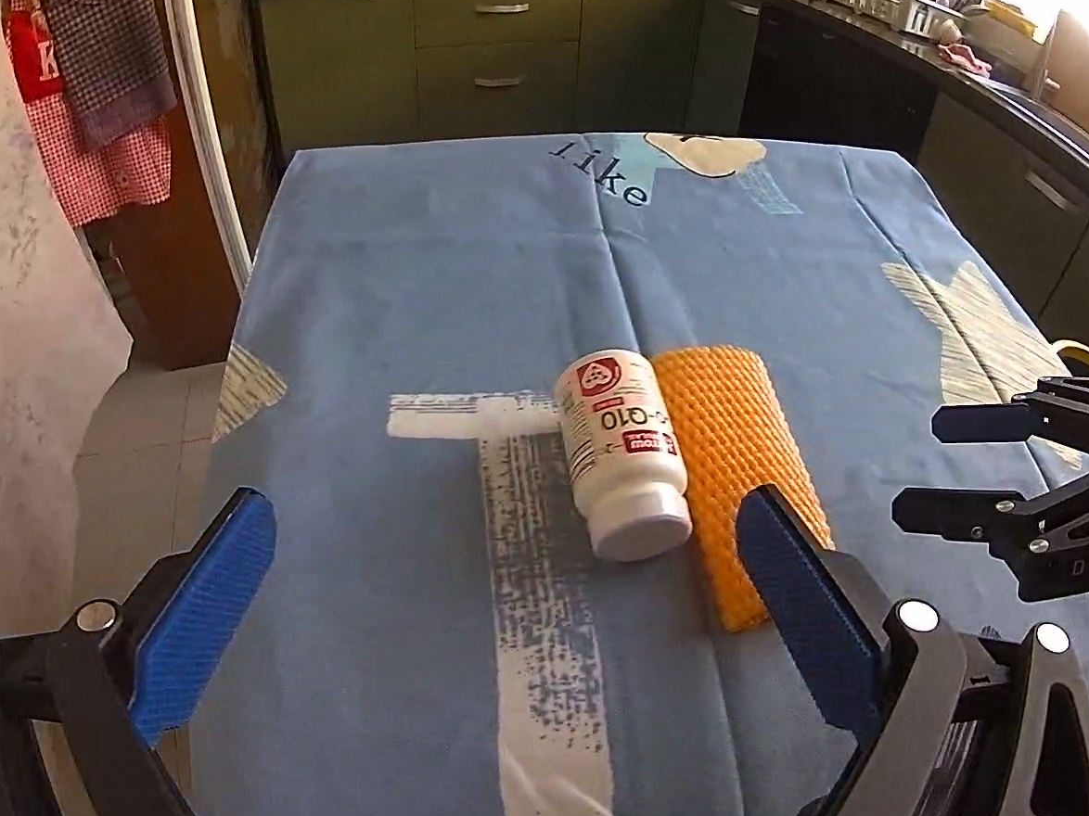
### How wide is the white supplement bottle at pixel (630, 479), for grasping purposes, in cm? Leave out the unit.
4.4

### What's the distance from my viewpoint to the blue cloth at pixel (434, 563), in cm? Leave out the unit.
22.4

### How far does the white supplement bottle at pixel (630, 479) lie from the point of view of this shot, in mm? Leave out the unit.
207

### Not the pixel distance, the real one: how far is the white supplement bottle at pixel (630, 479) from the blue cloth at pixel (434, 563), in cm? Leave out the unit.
8.7

